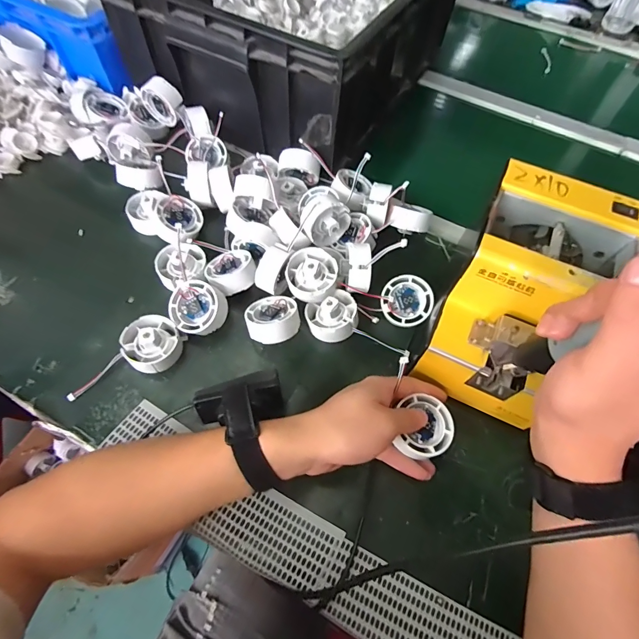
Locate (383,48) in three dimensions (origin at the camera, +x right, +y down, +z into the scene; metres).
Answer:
(0.079, -0.336, 0.459)

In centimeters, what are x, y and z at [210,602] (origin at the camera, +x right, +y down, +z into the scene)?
(-12.9, 33.5, 43.5)

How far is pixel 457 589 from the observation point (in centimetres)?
29.5

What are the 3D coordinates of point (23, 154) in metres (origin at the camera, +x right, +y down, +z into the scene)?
(-0.406, -0.226, 0.507)

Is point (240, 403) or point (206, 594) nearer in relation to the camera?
point (240, 403)

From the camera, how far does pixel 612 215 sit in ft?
1.01

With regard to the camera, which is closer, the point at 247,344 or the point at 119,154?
the point at 247,344

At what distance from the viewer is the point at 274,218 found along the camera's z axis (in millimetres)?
435

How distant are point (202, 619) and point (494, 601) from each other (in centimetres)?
33.2

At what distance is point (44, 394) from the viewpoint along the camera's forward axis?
0.36 metres

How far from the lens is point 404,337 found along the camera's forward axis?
40.9 cm

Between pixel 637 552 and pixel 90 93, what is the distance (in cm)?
73.9

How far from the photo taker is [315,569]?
298 millimetres

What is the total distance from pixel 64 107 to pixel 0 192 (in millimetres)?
150

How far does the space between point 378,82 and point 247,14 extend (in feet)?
0.82

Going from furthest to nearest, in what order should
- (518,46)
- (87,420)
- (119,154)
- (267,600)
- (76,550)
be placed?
1. (518,46)
2. (119,154)
3. (267,600)
4. (87,420)
5. (76,550)

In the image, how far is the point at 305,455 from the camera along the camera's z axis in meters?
0.28

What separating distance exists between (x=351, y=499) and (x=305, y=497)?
0.134 feet

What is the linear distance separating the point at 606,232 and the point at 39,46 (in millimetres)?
748

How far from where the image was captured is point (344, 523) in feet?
1.03

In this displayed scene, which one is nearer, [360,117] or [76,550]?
[76,550]

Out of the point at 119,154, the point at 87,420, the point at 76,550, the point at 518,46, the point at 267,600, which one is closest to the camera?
the point at 76,550

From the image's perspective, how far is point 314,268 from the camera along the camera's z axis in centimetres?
37.7
